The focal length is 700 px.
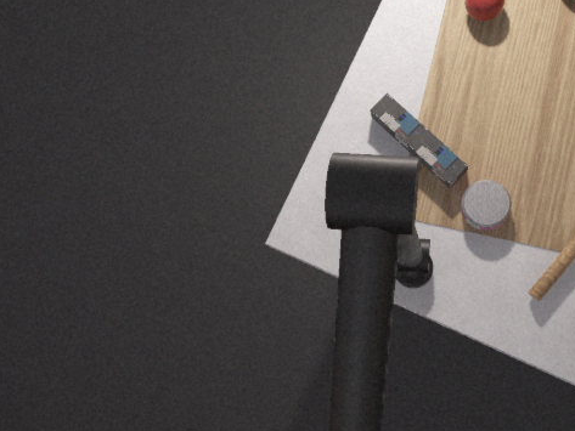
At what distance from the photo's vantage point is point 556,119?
48.74 inches

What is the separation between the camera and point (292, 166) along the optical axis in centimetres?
199.1

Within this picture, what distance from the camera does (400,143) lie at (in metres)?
1.285

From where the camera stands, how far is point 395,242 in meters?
0.480

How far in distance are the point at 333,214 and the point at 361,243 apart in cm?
2.9

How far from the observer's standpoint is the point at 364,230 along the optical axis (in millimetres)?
470

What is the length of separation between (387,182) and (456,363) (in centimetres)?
144.1

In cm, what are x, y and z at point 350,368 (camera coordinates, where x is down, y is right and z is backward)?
(11.2, 4.6, -50.8)

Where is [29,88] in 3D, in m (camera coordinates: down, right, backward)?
(-0.391, -0.788, -2.217)

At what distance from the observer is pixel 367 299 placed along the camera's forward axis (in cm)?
48.6

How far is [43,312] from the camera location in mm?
2051

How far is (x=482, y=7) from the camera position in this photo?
1.251m

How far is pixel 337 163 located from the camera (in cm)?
46.8

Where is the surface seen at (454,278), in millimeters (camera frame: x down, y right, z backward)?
(111, 293, -1218)
